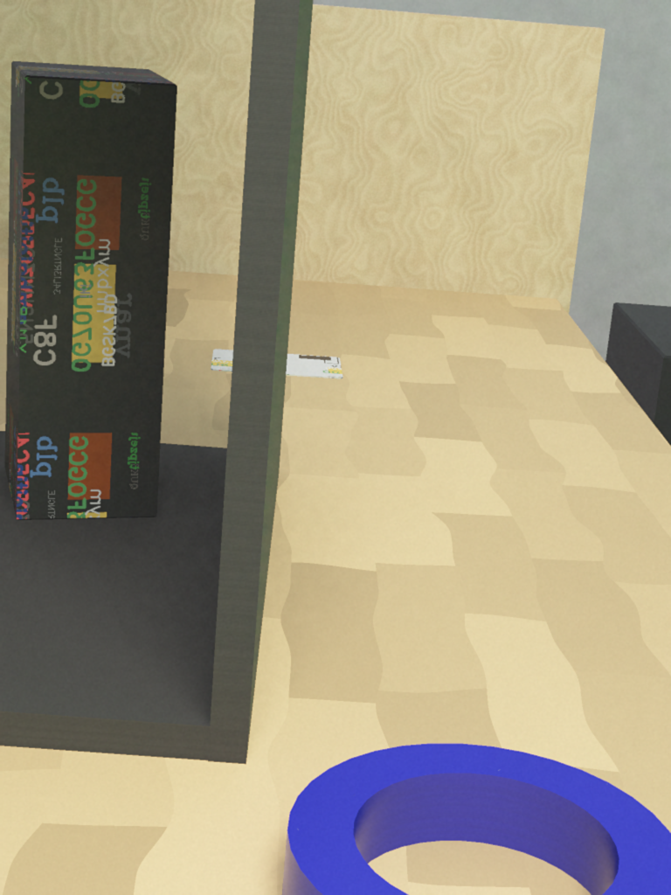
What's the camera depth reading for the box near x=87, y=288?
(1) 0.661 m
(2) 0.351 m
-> (1)
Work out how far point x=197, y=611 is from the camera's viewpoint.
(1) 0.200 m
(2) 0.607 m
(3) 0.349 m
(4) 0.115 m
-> (2)
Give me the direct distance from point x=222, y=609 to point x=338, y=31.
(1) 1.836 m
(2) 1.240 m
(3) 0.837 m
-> (3)
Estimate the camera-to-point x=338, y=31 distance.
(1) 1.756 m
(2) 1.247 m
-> (2)
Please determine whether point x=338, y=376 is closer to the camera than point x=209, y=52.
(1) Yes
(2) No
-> (1)
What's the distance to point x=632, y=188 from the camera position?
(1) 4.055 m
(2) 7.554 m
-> (1)
